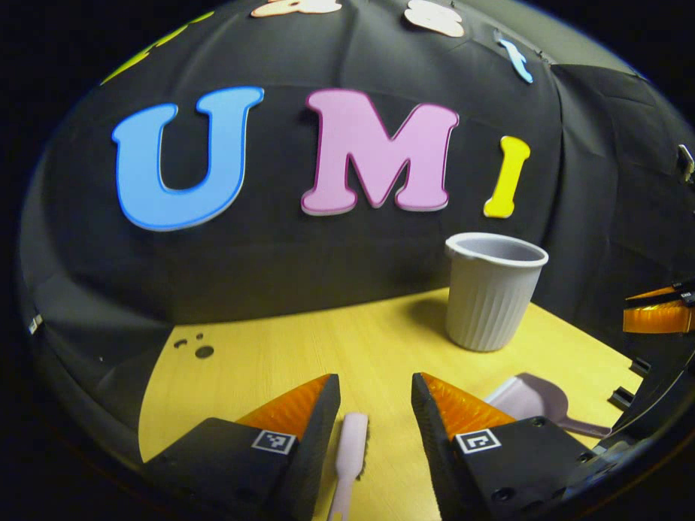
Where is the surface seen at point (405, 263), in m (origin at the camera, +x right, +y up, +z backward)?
(0.144, -0.008, -0.583)

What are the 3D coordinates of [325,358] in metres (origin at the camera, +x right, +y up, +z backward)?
(-0.049, -0.226, -0.455)

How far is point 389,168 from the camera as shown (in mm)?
444

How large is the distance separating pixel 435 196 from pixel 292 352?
1.641 feet

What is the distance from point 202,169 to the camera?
0.34 metres

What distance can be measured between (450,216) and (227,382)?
650 mm

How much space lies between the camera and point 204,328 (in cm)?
52.6

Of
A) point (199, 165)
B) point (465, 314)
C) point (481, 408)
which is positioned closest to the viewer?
point (481, 408)

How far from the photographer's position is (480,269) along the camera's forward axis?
1.289ft

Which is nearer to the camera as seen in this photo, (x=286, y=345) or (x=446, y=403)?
(x=446, y=403)

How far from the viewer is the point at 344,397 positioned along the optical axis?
1.168 feet

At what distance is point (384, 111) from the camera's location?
1.249ft

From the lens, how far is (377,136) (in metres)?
0.41

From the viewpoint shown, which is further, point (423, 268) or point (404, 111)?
point (423, 268)

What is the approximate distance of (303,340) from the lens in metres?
0.51

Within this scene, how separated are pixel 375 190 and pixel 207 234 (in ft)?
1.13

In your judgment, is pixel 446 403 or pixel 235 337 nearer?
pixel 446 403

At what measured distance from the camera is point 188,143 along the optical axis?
1.004ft

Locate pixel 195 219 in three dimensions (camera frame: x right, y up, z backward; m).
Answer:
(-0.282, 0.087, -0.374)

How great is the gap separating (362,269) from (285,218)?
22.4 cm

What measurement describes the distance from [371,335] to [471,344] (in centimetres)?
22.7

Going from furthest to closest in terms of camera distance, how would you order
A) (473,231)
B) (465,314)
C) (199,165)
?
(473,231)
(465,314)
(199,165)

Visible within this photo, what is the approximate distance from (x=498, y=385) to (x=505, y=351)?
0.386 ft
